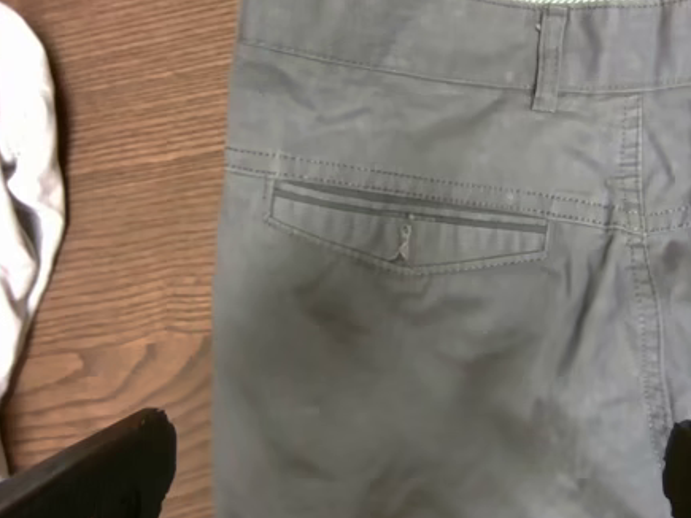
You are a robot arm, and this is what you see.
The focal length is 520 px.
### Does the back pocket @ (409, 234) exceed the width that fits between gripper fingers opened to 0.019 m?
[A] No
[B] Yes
[B] Yes

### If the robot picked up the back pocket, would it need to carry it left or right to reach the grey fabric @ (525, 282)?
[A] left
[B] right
[B] right

